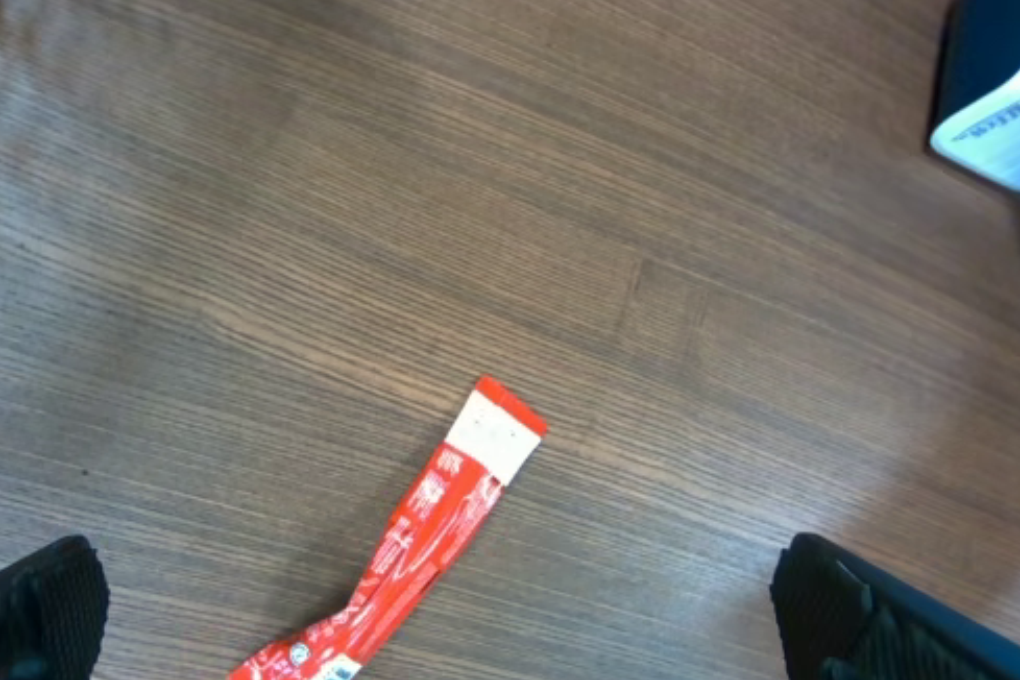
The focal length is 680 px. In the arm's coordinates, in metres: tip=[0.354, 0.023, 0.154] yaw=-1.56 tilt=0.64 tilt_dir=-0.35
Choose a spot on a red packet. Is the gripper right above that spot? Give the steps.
Red packet: at (297, 674)
Spot straight below the gripper: (323, 480)
Offset right in the picture ≈ -0.008 m
Offset up in the picture ≈ -0.068 m
Picture right, in the arm's axes = (cos(yaw), sin(yaw)) = (cos(-1.56), sin(-1.56)) = (0.011, -1.000)
Picture up, in the arm's axes = (-sin(yaw), cos(yaw)) = (1.000, 0.011)
Move = offset right * picture right + offset up * picture up = -0.008 * (0.011, -1.000) + (-0.068) * (1.000, 0.011) = (-0.068, 0.007) m
New position = tip + move = (0.354, 0.023) + (-0.068, 0.007) = (0.286, 0.030) m
Distance to move = sqrt((-0.068)^2 + 0.007^2) = 0.068 m
Lined up (within 0.02 m)? 0.068 >= 0.02, so no
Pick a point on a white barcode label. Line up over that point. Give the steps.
White barcode label: at (343, 668)
Spot straight below the gripper: (323, 480)
Offset right in the picture ≈ 0.008 m
Offset up in the picture ≈ -0.066 m
Picture right, in the arm's axes = (cos(yaw), sin(yaw)) = (cos(-1.56), sin(-1.56)) = (0.011, -1.000)
Picture up, in the arm's axes = (-sin(yaw), cos(yaw)) = (1.000, 0.011)
Move = offset right * picture right + offset up * picture up = 0.008 * (0.011, -1.000) + (-0.066) * (1.000, 0.011) = (-0.066, -0.009) m
New position = tip + move = (0.354, 0.023) + (-0.066, -0.009) = (0.288, 0.014) m
Distance to move = sqrt((-0.066)^2 + (-0.009)^2) = 0.067 m
Already lined up (within 0.02 m)? 0.067 >= 0.02, so no
